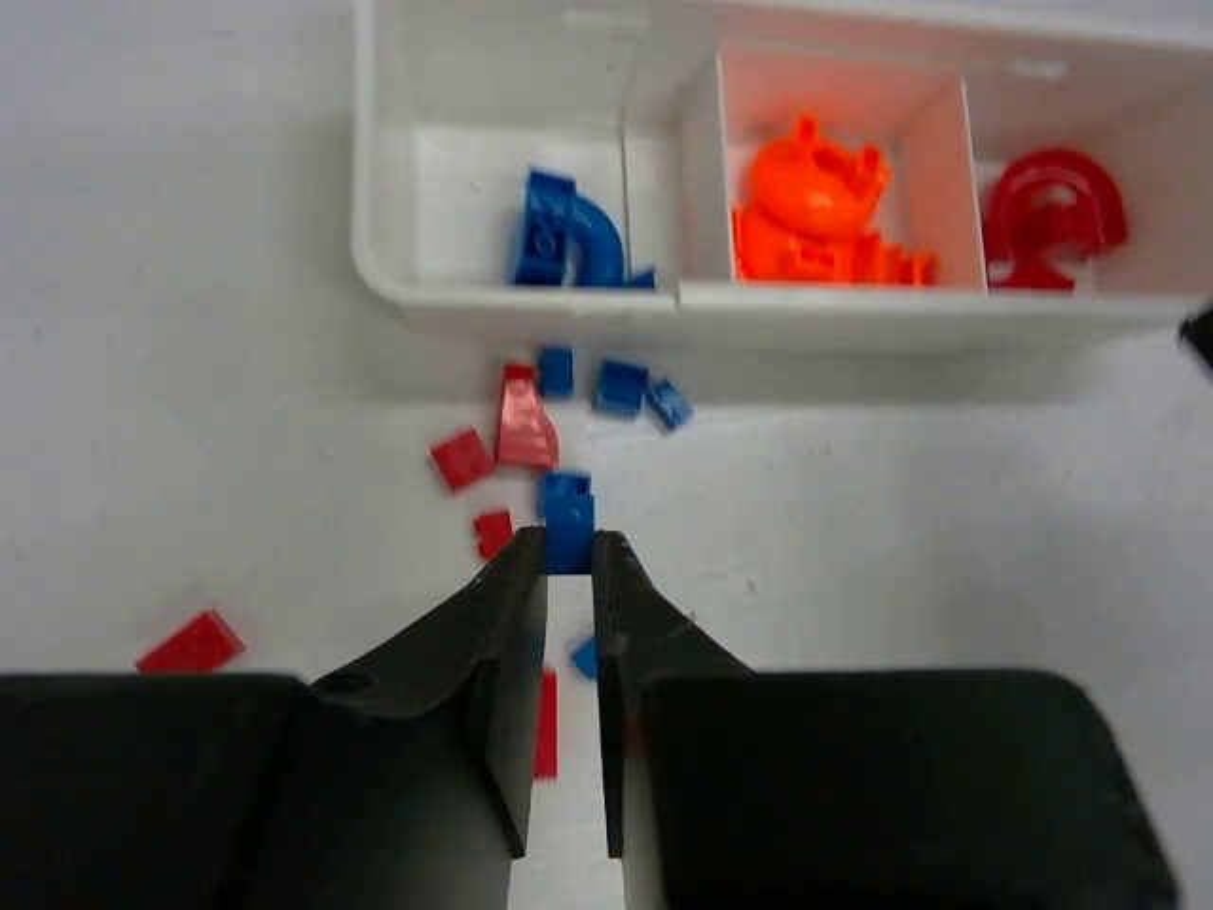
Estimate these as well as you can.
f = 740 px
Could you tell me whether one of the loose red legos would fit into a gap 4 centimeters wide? yep
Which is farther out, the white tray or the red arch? The red arch is the farther one.
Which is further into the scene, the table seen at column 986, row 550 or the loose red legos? The table is further away.
